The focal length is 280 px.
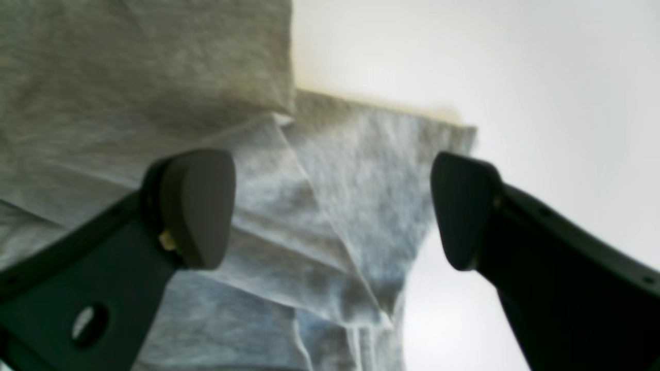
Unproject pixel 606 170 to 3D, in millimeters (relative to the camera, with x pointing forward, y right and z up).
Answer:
(194, 191, 11)

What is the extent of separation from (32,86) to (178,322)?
0.495 feet

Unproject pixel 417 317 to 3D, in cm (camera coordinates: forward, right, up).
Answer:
(18.6, 5.7, -8.7)

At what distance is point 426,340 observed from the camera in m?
0.189

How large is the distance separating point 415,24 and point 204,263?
6.93 inches

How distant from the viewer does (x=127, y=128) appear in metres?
0.152

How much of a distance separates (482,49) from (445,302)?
0.165 meters

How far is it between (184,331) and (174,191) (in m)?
0.129

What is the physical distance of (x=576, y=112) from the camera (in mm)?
188

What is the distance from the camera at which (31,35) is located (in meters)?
0.149

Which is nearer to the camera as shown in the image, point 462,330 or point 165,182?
point 165,182

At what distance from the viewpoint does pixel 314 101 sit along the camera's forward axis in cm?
16.6

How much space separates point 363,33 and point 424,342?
0.203m

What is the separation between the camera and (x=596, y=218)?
19.6 cm

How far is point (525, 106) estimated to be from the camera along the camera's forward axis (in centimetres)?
18.4

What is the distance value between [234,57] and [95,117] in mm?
81

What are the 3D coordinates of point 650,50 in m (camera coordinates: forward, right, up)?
(0.191, 0.223, 0.095)

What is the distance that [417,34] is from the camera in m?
0.173

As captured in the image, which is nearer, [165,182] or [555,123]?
[165,182]

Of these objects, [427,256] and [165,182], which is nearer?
[165,182]

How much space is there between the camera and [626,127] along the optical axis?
0.634ft
